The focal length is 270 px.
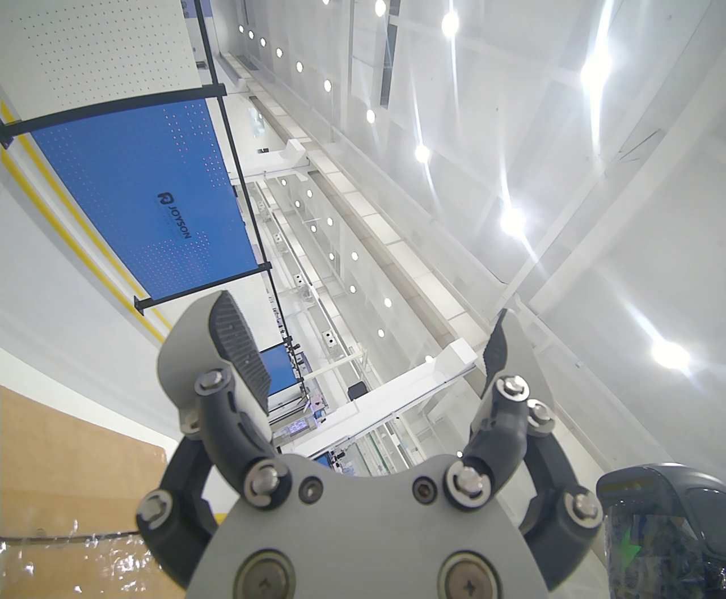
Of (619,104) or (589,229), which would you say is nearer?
(619,104)

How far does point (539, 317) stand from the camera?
18.178ft

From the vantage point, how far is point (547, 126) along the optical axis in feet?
13.157

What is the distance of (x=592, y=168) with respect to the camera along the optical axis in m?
3.707

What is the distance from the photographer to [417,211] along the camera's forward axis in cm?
704.1

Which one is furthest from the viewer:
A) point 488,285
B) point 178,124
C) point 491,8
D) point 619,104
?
point 488,285

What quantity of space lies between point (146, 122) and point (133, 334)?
4.898ft

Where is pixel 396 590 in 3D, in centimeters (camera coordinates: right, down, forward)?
(0.4, 5.0, 4.3)

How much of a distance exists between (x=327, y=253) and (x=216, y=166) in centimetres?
800.0

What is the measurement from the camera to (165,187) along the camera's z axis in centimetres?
172.5

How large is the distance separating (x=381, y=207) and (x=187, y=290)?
262.46 inches

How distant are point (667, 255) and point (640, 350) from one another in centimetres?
159.4

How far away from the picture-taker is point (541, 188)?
4.483 m

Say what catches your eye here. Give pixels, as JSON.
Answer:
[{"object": "box", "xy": [67, 453]}]

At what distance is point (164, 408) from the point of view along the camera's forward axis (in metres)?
2.107

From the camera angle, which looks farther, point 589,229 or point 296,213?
point 296,213

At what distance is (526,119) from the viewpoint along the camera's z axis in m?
4.219

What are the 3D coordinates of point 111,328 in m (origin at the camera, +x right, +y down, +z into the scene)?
(-1.779, 0.199, 1.764)
